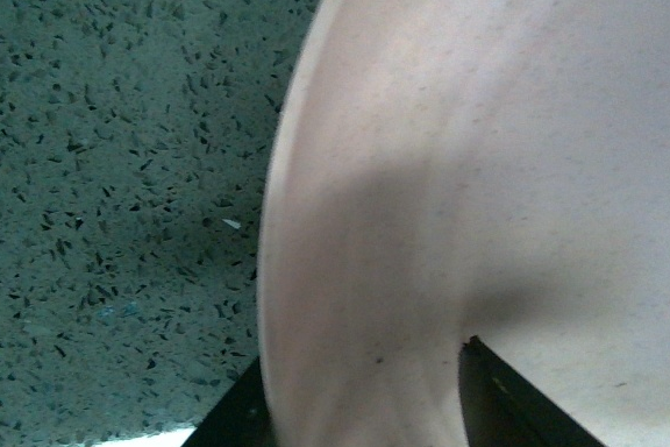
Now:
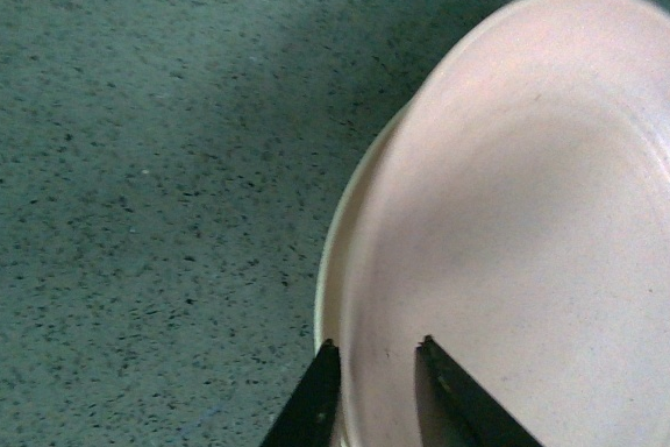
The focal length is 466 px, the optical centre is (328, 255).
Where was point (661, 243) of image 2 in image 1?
out of view
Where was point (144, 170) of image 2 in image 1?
out of view
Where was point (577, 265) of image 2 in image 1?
out of view
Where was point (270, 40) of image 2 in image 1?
out of view
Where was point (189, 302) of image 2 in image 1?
out of view
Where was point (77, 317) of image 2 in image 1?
out of view
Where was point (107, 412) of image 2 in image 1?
out of view
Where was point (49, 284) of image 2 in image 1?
out of view
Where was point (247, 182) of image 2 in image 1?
out of view
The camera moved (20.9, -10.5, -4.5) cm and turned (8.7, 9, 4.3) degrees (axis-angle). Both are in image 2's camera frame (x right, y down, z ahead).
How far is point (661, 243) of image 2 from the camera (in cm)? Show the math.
Match in image 1: out of view, so can't triangulate
Estimated depth: about 18.7 cm
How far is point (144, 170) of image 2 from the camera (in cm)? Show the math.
Match in image 1: out of view, so can't triangulate
Estimated depth: about 17.9 cm
